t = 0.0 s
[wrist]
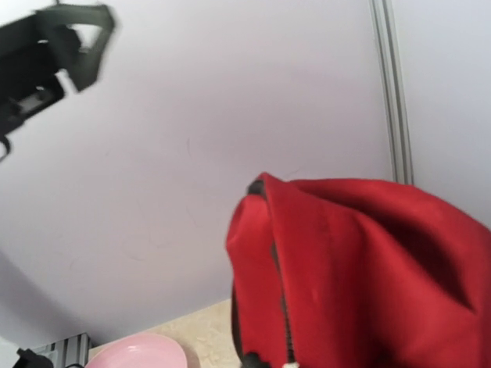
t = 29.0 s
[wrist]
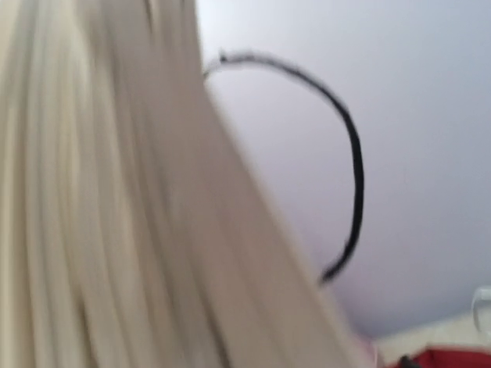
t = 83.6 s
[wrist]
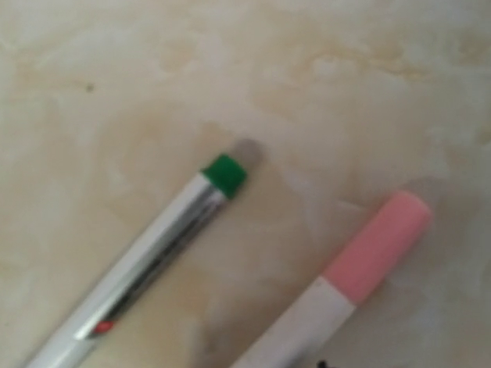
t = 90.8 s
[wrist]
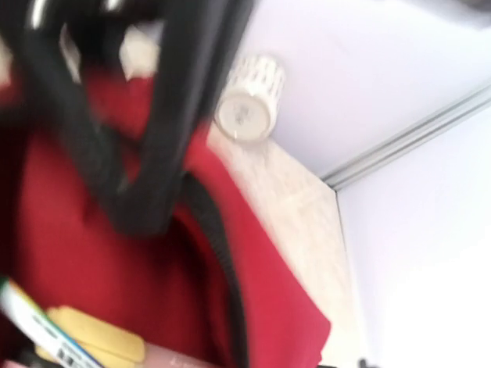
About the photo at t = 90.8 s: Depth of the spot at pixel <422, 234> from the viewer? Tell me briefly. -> Estimated at 0.614 m.
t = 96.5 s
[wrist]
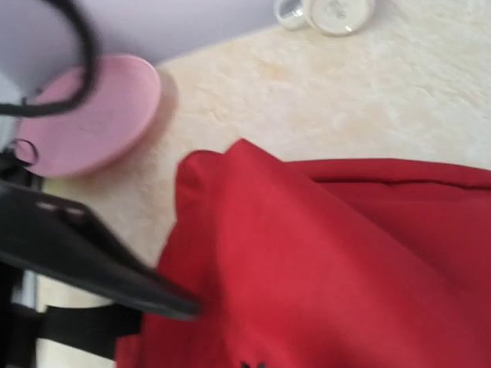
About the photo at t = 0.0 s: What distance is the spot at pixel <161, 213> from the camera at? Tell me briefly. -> Somewhere near 0.713 m.
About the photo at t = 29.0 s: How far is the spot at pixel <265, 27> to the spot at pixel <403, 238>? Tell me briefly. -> Around 0.483 m, point to point.
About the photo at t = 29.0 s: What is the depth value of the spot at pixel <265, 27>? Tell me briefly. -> Roughly 0.704 m from the viewpoint.
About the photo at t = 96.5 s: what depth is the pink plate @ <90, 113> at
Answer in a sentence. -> The camera is 0.487 m from the pink plate @ <90, 113>.
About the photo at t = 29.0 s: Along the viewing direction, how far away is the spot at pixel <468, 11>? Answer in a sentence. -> It's 0.682 m away.
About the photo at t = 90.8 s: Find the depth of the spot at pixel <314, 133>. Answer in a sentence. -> I'd say 0.726 m.
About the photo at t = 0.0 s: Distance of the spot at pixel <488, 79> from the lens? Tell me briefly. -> Estimated at 0.515 m.
